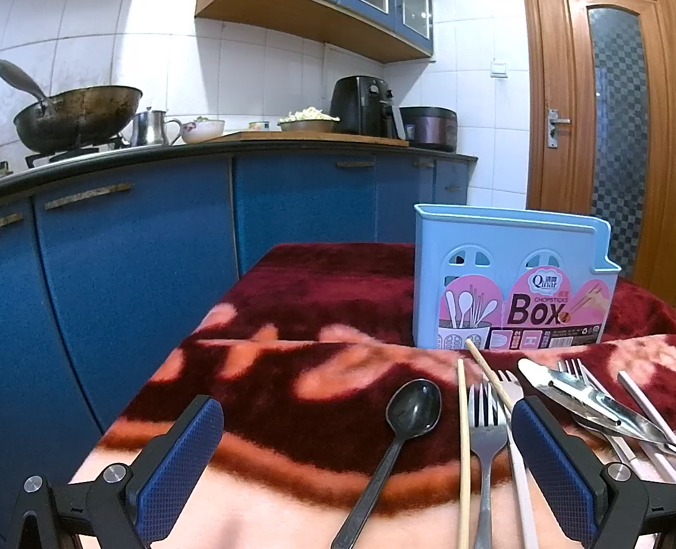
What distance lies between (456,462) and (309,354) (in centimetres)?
13.7

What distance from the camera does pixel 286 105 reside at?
1268 millimetres

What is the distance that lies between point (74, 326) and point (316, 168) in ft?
2.003

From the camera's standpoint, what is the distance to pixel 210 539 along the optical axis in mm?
110

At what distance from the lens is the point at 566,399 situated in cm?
16.4

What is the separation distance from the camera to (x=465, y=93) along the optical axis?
1.420m

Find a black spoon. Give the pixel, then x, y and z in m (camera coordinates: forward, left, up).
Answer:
(393,450), at (0.156, -0.026, -0.088)

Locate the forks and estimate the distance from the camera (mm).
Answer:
(485, 453), 151 mm

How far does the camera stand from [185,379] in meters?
0.225

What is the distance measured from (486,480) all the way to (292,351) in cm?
17.0

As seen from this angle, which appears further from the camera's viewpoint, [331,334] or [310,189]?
[310,189]

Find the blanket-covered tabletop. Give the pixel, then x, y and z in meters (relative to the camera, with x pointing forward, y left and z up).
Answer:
(278, 520), at (0.124, 0.029, -0.108)

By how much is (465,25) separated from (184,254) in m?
1.645

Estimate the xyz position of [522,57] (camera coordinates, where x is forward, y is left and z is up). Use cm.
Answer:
(118.3, -80.1, 101.5)

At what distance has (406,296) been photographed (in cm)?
36.2

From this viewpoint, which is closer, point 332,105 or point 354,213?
point 354,213

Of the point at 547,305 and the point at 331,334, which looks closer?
the point at 547,305

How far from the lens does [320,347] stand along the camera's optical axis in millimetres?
264

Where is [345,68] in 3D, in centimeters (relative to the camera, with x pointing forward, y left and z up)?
(144.7, -1.4, 99.0)

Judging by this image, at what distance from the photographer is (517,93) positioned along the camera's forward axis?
4.127 ft
